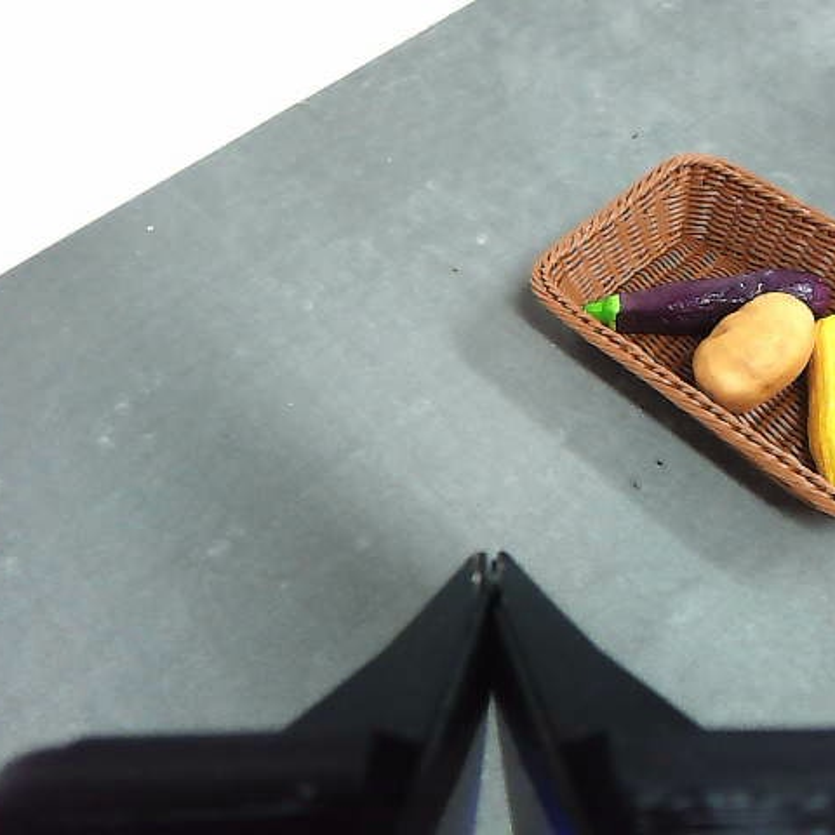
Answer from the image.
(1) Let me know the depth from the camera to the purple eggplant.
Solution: 550 mm
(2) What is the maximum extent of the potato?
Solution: 86 mm
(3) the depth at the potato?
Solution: 503 mm
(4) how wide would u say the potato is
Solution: 59 mm
